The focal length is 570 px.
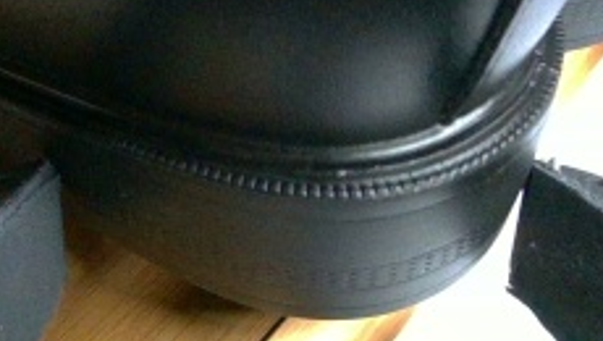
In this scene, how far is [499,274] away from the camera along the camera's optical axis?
0.440ft

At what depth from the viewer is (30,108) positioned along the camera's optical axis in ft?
0.261

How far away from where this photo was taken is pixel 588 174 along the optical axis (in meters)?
0.088

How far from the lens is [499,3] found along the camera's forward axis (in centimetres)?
6.3

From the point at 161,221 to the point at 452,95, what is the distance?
44mm

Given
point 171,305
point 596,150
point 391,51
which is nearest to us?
point 391,51

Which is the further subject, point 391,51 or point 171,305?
point 171,305

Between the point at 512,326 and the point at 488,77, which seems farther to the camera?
the point at 512,326

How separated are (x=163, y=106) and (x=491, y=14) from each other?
4.1cm

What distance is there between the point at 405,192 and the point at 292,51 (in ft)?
0.076

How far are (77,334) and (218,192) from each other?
6.8 cm

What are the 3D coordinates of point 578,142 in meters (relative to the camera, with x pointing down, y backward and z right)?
(-0.007, -0.157, 0.071)

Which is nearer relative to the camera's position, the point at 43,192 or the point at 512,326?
the point at 43,192

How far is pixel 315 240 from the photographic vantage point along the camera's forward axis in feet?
0.255

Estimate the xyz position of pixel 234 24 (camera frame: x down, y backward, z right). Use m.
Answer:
(-0.019, -0.073, -0.009)

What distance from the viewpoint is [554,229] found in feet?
0.291

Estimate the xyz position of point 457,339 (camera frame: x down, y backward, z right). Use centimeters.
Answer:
(3.8, -13.3, 3.4)

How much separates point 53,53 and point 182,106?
2.0 centimetres

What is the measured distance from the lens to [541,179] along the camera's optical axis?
3.55 inches

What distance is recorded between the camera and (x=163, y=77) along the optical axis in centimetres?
7.0

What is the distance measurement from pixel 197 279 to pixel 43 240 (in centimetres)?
2.5

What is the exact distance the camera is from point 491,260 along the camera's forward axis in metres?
0.131

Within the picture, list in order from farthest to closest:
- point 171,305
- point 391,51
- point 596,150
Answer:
point 596,150 > point 171,305 > point 391,51
